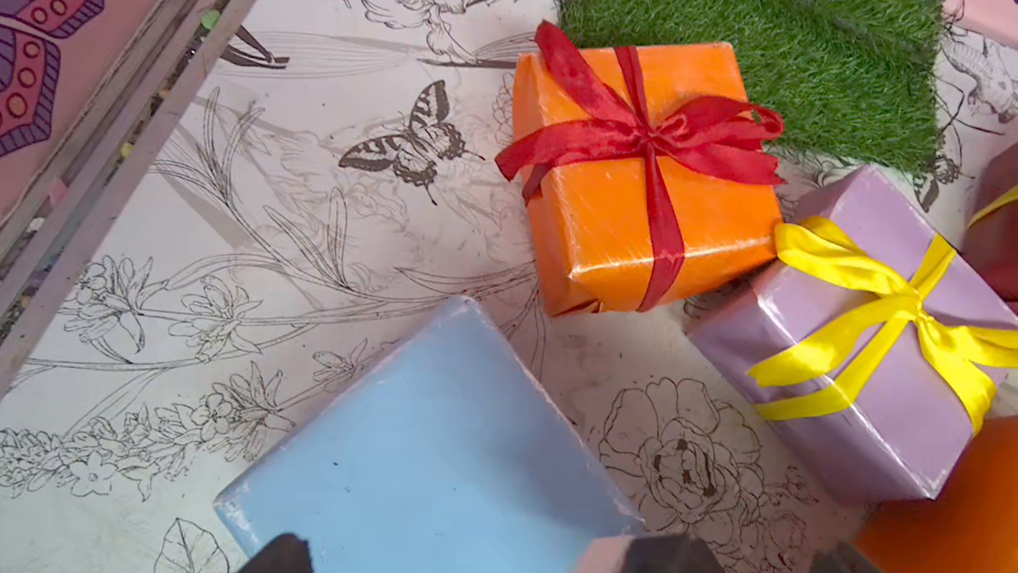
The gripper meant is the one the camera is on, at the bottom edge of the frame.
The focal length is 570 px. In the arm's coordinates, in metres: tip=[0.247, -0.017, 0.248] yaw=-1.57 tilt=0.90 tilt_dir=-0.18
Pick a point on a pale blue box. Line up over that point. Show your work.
Pale blue box: at (431, 498)
Spot straight below the gripper: (478, 536)
Gap right in the picture ~ -0.020 m
Gap up in the picture ~ 0.014 m
Picture right, in the arm's axes = (cos(yaw), sin(yaw)) = (cos(-1.57), sin(-1.57)) = (0.001, -1.000)
Picture up, in the arm's axes = (-sin(yaw), cos(yaw)) = (1.000, 0.001)
Move = gap right * picture right + gap up * picture up = -0.020 * (0.001, -1.000) + 0.014 * (1.000, 0.001) = (0.014, 0.020) m
Target = tip + move = (0.247, -0.017) + (0.014, 0.020) = (0.261, 0.003) m
Distance to move = sqrt(0.014**2 + 0.020**2) = 0.024 m
Lined up before moving (within 0.02 m)? 0.024 >= 0.02, so no
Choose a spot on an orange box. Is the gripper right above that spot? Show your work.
Orange box: at (625, 243)
Spot straight below the gripper: (478, 536)
Gap right in the picture ~ 0.069 m
Gap up in the picture ~ 0.131 m
Picture right, in the arm's axes = (cos(yaw), sin(yaw)) = (cos(-1.57), sin(-1.57)) = (0.001, -1.000)
Picture up, in the arm's axes = (-sin(yaw), cos(yaw)) = (1.000, 0.001)
Move = gap right * picture right + gap up * picture up = 0.069 * (0.001, -1.000) + 0.131 * (1.000, 0.001) = (0.131, -0.069) m
Target = tip + move = (0.247, -0.017) + (0.131, -0.069) = (0.378, -0.086) m
Distance to move = sqrt(0.131**2 + (-0.069)**2) = 0.148 m
Lined up (within 0.02 m)? 0.148 >= 0.02, so no
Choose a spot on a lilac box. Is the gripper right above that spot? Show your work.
Lilac box: at (861, 416)
Spot straight below the gripper: (478, 536)
Gap right in the picture ~ 0.194 m
Gap up in the picture ~ 0.051 m
Picture right, in the arm's axes = (cos(yaw), sin(yaw)) = (cos(-1.57), sin(-1.57)) = (0.001, -1.000)
Picture up, in the arm's axes = (-sin(yaw), cos(yaw)) = (1.000, 0.001)
Move = gap right * picture right + gap up * picture up = 0.194 * (0.001, -1.000) + 0.051 * (1.000, 0.001) = (0.051, -0.194) m
Target = tip + move = (0.247, -0.017) + (0.051, -0.194) = (0.298, -0.211) m
Distance to move = sqrt(0.051**2 + (-0.194)**2) = 0.201 m
Lined up (within 0.02 m)? 0.201 >= 0.02, so no
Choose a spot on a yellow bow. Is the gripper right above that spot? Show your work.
Yellow bow: at (915, 312)
Spot straight below the gripper: (478, 536)
Gap right in the picture ~ 0.230 m
Gap up in the picture ~ 0.102 m
Picture right, in the arm's axes = (cos(yaw), sin(yaw)) = (cos(-1.57), sin(-1.57)) = (0.001, -1.000)
Picture up, in the arm's axes = (-sin(yaw), cos(yaw)) = (1.000, 0.001)
Move = gap right * picture right + gap up * picture up = 0.230 * (0.001, -1.000) + 0.102 * (1.000, 0.001) = (0.102, -0.230) m
Target = tip + move = (0.247, -0.017) + (0.102, -0.230) = (0.349, -0.247) m
Distance to move = sqrt(0.102**2 + (-0.230)**2) = 0.252 m
Lined up (within 0.02 m)? 0.252 >= 0.02, so no
